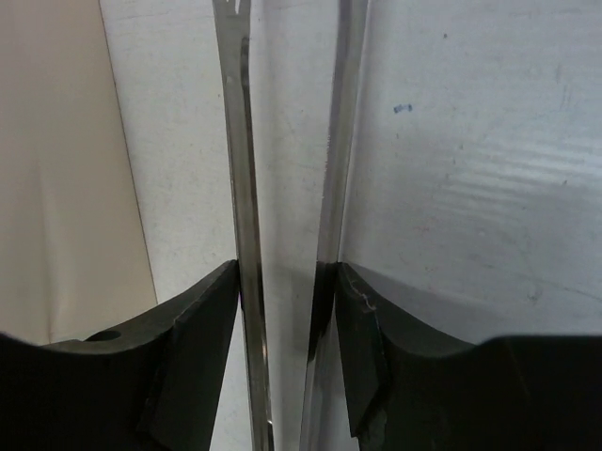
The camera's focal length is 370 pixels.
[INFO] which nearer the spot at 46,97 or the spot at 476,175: the spot at 476,175
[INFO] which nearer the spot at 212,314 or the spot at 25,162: the spot at 212,314
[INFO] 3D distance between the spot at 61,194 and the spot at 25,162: 0.8 inches
